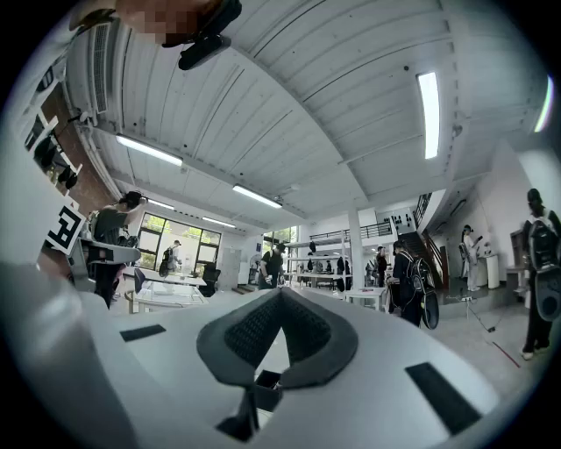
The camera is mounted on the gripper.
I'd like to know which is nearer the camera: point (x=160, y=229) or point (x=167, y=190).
Point (x=167, y=190) is nearer the lens.

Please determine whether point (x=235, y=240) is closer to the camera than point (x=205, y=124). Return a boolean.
false

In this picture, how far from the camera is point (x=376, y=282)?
Approximately 365 cm.

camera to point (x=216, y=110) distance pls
Close to 131 cm.

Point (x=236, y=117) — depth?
The camera is 144 cm from point (x=236, y=117).

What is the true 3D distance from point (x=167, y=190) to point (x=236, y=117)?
Approximately 302 cm.

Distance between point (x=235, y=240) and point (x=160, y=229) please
approx 299 cm

